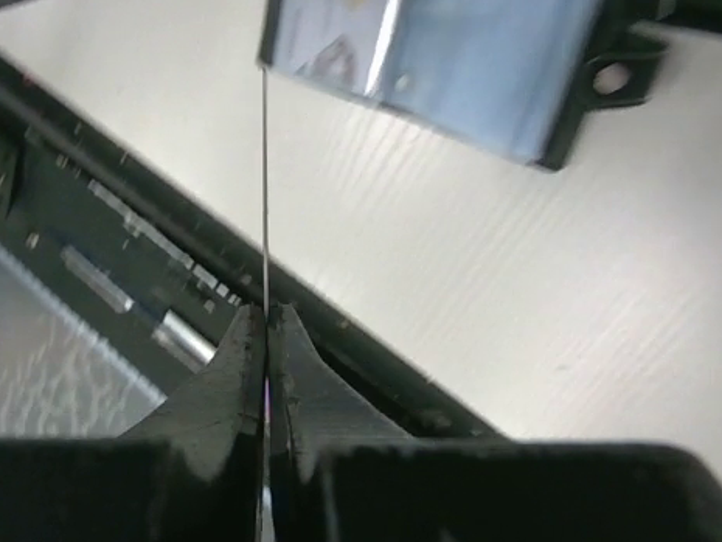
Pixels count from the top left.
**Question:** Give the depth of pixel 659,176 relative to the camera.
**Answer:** 28.1 centimetres.

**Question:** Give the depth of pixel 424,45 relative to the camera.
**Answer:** 29.5 centimetres.

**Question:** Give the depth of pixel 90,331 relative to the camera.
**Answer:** 49.2 centimetres.

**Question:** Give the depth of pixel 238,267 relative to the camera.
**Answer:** 40.3 centimetres.

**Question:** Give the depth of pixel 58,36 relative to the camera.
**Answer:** 40.3 centimetres.

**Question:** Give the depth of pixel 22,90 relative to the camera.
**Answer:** 43.9 centimetres.

